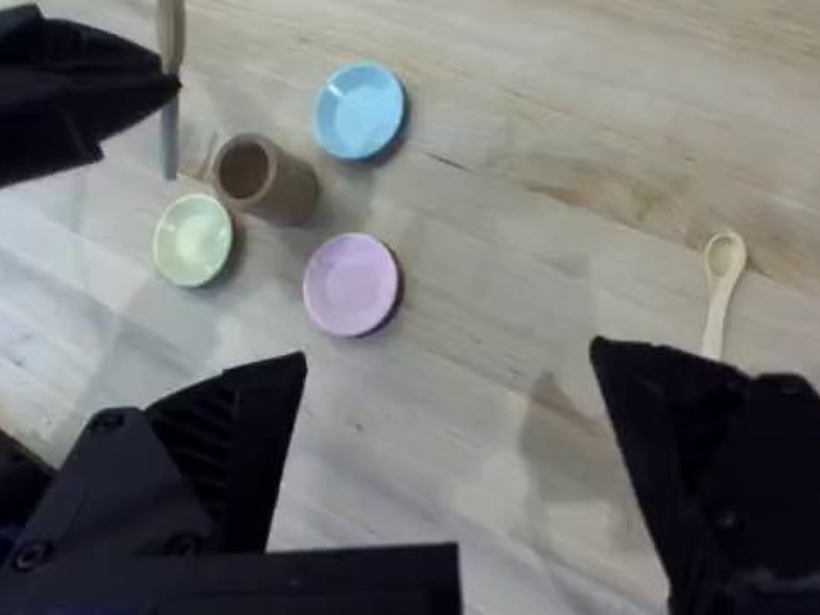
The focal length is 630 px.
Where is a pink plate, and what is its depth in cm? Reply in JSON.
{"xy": [351, 281], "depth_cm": 48.0}
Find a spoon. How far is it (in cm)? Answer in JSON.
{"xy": [720, 292], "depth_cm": 39.8}
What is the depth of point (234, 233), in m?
0.519
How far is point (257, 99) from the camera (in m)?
0.537
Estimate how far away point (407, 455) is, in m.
0.455
